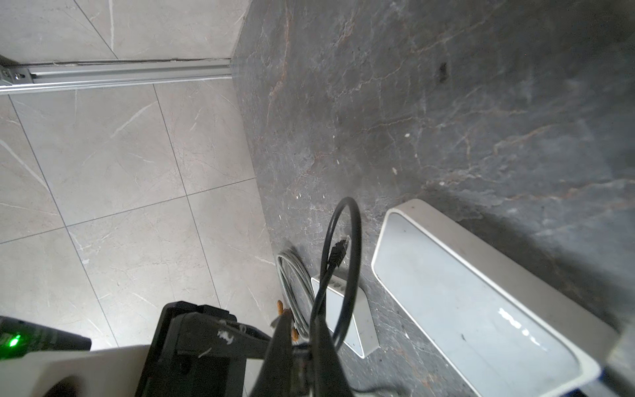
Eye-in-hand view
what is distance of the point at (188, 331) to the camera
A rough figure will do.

Approximately 14 centimeters.

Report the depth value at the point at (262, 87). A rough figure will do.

Approximately 37 centimeters.

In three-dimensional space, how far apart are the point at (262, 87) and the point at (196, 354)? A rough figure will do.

Approximately 35 centimeters.

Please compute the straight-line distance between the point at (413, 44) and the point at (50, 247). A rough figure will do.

Approximately 75 centimeters.

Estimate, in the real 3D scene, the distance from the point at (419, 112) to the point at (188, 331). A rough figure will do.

Approximately 19 centimeters.

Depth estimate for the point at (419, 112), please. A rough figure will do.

Approximately 14 centimeters.

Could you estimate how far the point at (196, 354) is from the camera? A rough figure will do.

Approximately 13 centimeters.

